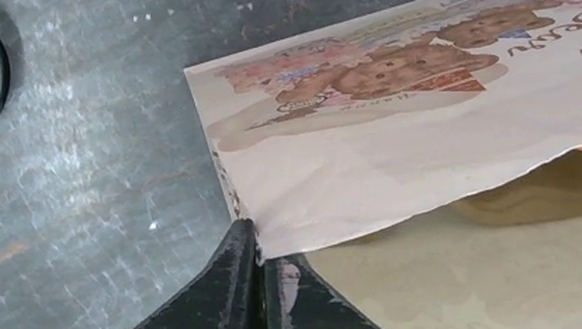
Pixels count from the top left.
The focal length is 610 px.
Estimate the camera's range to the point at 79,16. 0.346 m
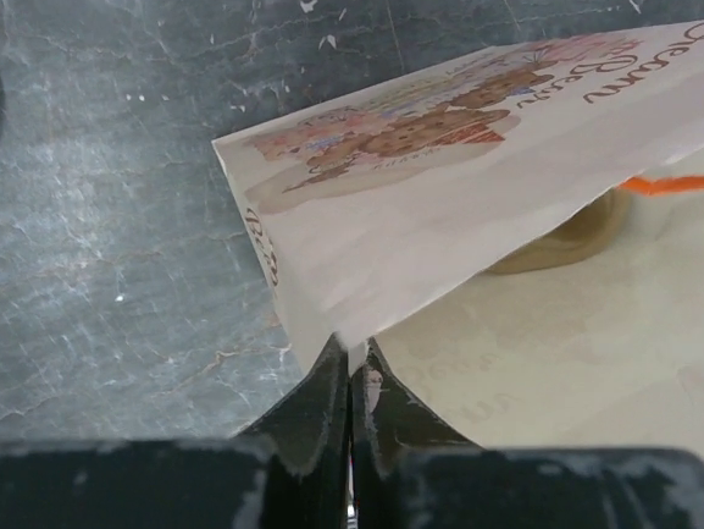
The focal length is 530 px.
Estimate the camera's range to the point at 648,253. 0.284 m
